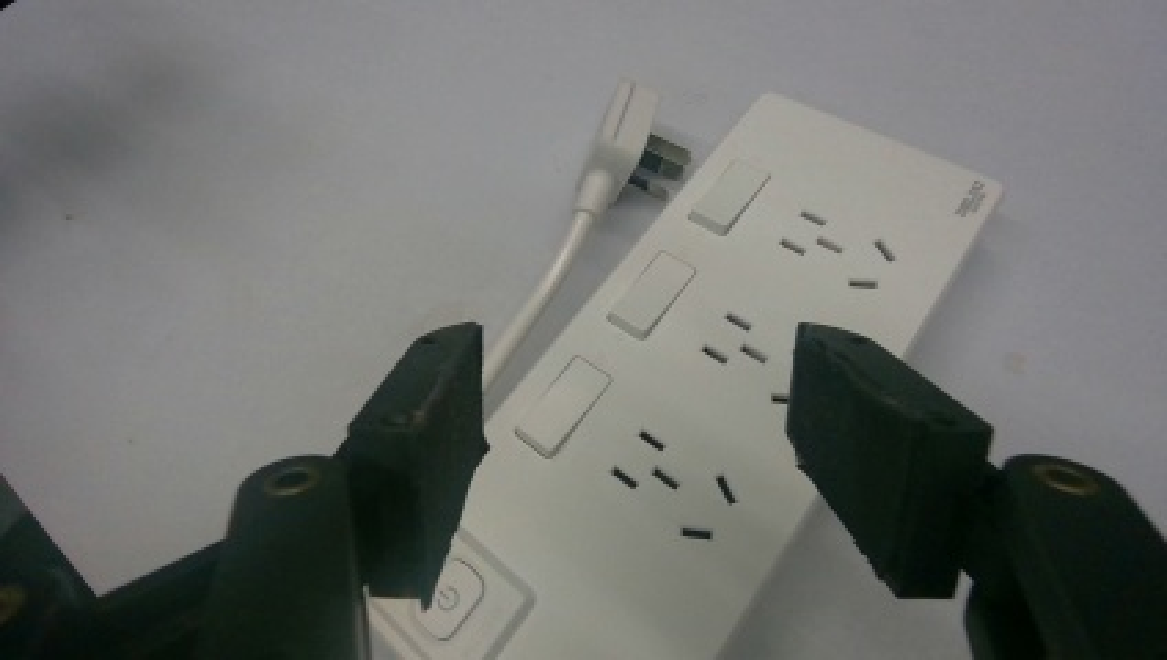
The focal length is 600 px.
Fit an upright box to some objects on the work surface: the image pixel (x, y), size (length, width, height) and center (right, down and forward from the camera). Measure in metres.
- white power plug: [626, 149], [0.112, 0.028, 0.035], [0.000, -0.031, 0.206] m

